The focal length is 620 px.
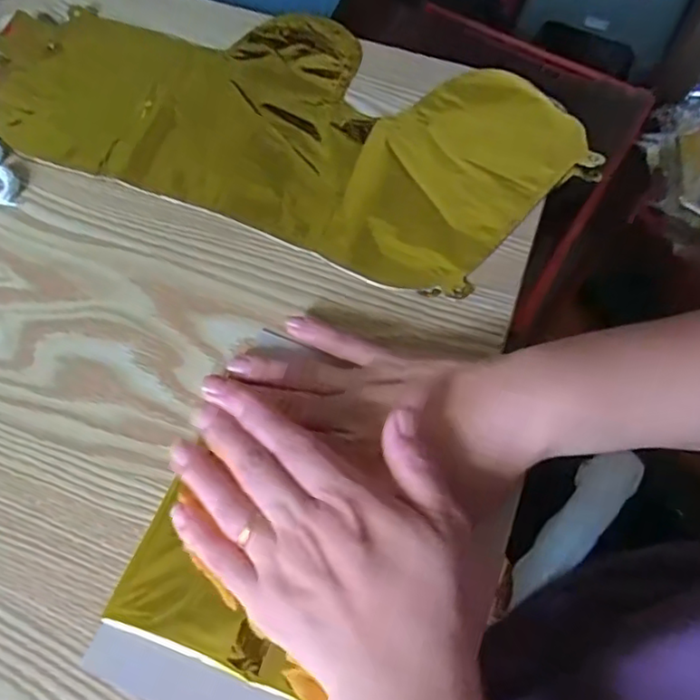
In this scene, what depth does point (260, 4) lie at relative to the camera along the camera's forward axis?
0.615 meters

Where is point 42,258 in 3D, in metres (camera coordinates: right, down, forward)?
(-0.193, -0.057, 0.382)

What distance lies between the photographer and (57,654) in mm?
276

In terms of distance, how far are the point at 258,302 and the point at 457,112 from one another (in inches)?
8.22

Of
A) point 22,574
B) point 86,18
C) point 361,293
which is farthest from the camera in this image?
point 86,18

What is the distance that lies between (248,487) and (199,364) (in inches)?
4.14

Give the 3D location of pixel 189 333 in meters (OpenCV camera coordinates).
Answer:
(-0.094, -0.010, 0.361)

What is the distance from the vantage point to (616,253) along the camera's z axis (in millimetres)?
765

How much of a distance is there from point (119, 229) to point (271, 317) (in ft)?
0.393

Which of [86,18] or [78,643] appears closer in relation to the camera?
[78,643]

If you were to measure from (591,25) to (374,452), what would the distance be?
1.945 m

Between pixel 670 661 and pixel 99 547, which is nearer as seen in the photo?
pixel 670 661

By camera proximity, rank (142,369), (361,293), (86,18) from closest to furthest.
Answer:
1. (142,369)
2. (361,293)
3. (86,18)

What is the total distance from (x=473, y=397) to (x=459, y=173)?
0.194 m

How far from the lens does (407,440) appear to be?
0.890ft

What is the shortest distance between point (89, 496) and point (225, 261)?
0.163 meters

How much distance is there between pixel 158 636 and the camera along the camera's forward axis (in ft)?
0.902

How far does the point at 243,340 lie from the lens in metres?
0.361

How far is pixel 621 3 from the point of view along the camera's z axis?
1.736 meters

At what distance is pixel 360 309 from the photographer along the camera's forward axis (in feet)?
1.243

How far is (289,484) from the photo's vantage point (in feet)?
0.869

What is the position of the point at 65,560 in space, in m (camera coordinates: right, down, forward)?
(-0.140, 0.103, 0.296)

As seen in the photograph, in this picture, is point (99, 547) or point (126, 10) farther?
point (126, 10)
